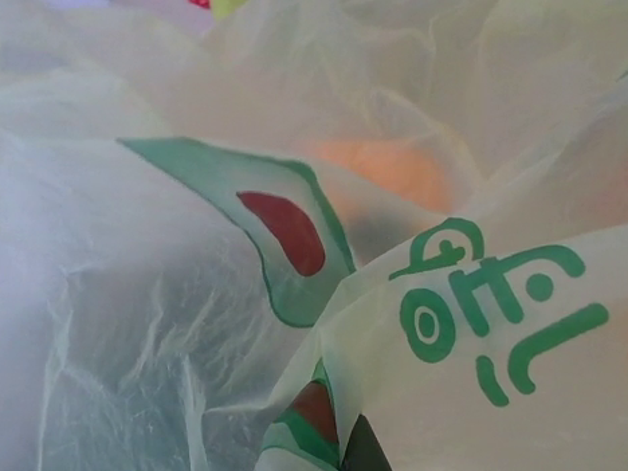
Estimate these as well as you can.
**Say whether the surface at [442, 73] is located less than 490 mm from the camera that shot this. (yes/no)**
yes

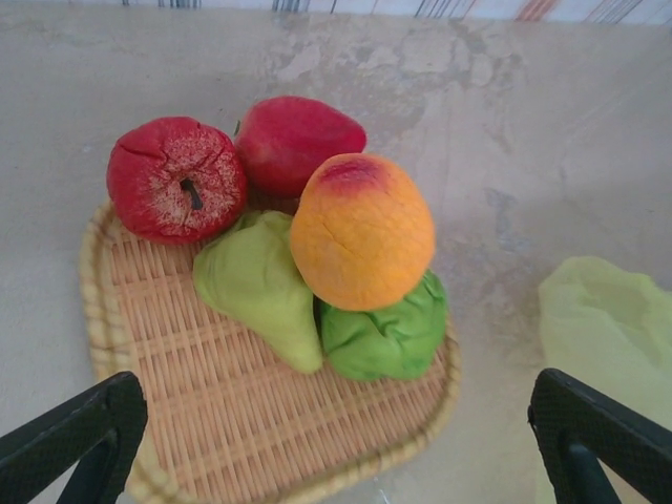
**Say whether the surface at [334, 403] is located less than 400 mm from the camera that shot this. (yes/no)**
yes

